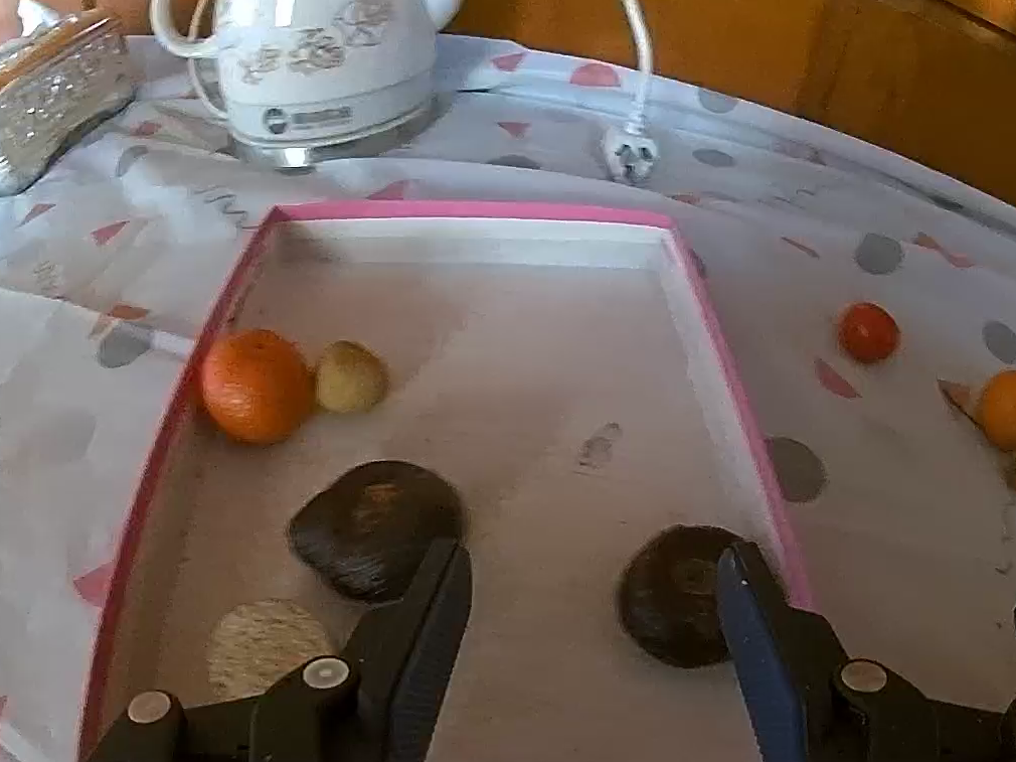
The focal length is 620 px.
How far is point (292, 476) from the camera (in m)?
0.184
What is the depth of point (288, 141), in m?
0.318
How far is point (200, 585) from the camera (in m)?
0.152
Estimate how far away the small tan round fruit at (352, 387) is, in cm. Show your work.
Actual size ≈ 2.4 cm
Endpoints: (352, 341), (352, 413)
Size in the image = 413 - 341 = 72 px
Depth = focal length * actual size / size in the image = 620 * 2.4 / 72 = 20.7 cm
